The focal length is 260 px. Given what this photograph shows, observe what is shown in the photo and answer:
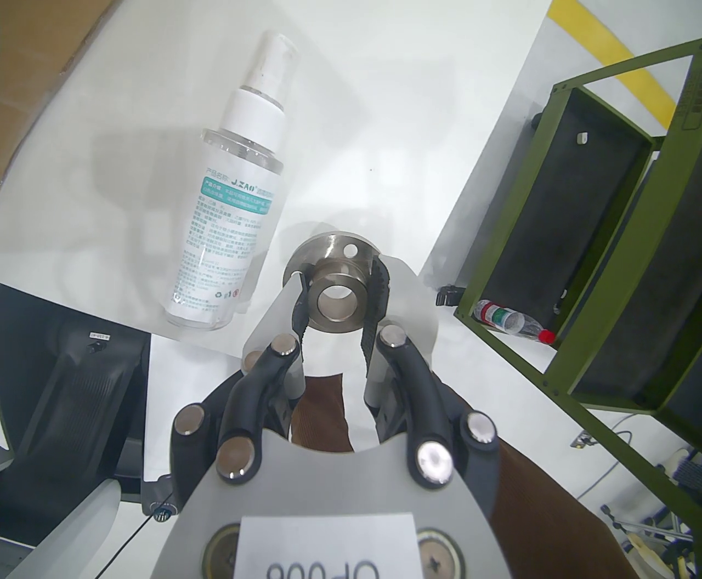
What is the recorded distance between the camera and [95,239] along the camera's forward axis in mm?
146

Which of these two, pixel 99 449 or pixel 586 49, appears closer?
pixel 99 449

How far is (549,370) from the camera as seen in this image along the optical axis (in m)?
0.49

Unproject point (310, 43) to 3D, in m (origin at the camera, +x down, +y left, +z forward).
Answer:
(-0.122, 0.016, 0.129)

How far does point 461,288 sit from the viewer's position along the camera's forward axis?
0.89 m

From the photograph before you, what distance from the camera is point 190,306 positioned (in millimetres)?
131

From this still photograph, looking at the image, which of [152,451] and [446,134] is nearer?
[446,134]

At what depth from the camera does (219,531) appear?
0.159 ft

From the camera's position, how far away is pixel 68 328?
0.53 m

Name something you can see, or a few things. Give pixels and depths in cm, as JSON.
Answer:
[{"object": "red-capped bottle", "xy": [512, 321], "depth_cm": 67.8}, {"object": "green rack", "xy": [575, 220], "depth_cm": 71.9}]

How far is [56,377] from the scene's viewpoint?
0.51m

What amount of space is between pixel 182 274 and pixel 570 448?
1.90 metres

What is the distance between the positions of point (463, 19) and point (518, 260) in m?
0.75

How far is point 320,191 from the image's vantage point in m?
0.15

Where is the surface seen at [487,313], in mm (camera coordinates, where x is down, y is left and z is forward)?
(98, -423, 747)

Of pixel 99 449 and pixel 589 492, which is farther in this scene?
pixel 589 492

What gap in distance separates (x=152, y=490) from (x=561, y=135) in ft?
4.40

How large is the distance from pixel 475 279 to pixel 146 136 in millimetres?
808
